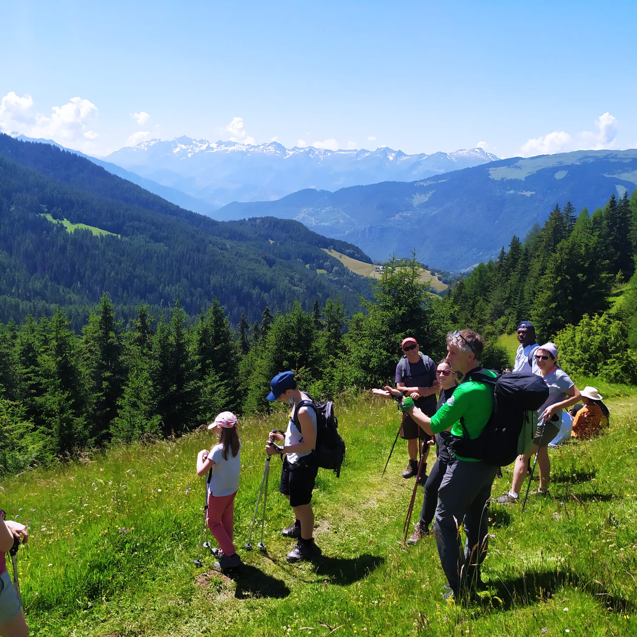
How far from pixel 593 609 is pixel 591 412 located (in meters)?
7.22

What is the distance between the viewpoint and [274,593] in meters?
4.97

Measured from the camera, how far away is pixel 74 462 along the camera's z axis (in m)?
10.6

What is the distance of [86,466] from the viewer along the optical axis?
9695mm

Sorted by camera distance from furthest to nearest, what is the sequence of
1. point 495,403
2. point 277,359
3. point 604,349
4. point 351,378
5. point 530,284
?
point 530,284, point 277,359, point 604,349, point 351,378, point 495,403

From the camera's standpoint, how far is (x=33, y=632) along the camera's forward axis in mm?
4352

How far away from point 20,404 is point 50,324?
8.67 meters

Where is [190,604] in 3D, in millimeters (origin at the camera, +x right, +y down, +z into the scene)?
(-1433, 3216, 4789)

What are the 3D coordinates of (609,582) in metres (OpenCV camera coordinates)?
(2.50, 2.27, 3.67)

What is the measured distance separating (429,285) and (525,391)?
16.3 meters

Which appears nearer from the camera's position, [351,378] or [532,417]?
[532,417]

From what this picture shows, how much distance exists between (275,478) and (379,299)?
11408mm

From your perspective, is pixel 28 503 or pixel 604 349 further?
pixel 604 349

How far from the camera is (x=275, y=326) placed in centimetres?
3262

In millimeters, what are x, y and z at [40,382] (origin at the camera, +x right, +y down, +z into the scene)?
(-26224, 6070, 40250)

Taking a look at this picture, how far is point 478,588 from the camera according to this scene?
4199 mm

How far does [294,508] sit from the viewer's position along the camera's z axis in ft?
18.4

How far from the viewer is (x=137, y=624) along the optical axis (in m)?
4.50

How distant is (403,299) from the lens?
17688mm

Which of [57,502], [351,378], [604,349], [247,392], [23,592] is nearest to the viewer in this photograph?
[23,592]

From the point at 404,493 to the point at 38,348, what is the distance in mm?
48304

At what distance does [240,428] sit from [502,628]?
893cm

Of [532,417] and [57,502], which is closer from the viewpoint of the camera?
[532,417]
